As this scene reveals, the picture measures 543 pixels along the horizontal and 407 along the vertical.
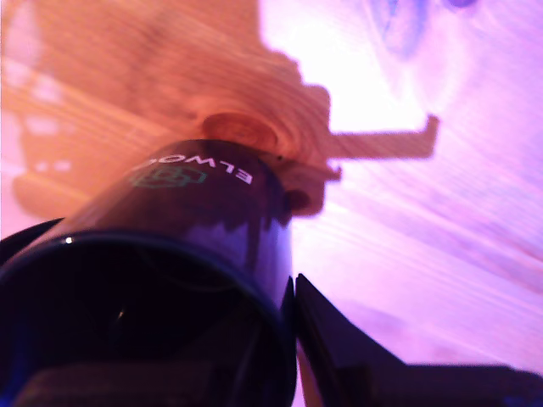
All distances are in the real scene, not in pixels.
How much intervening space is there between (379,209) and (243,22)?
10.7 centimetres

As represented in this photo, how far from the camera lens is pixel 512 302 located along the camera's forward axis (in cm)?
21.7

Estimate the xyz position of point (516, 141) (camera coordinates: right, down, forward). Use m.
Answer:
(0.110, -0.029, 0.178)

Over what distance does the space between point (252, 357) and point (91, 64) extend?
14.4 cm

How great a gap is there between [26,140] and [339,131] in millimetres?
145

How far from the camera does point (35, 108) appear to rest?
0.571 feet

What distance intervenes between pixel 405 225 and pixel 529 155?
0.211 ft

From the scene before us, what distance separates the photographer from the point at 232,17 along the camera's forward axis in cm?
15.7

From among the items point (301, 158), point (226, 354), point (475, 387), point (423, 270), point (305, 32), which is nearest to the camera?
point (475, 387)

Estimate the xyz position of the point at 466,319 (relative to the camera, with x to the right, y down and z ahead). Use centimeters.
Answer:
(10.9, 6.7, 22.2)

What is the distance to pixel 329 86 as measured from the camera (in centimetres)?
16.8

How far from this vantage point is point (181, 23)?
0.524 feet

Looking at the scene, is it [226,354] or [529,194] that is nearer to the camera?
[226,354]

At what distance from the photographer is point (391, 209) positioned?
0.634 feet

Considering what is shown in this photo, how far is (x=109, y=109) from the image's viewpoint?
0.174 m

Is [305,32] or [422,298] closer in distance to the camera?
[305,32]

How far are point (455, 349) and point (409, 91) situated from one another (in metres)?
0.158

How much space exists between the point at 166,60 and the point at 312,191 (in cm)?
8.8

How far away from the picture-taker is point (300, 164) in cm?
18.3

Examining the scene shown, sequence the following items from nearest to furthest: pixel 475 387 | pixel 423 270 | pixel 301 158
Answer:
pixel 475 387 < pixel 301 158 < pixel 423 270

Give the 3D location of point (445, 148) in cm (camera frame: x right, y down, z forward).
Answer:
(7.8, -2.5, 18.0)

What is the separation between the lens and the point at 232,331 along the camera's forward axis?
0.090 metres

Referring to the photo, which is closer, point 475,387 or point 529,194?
point 475,387
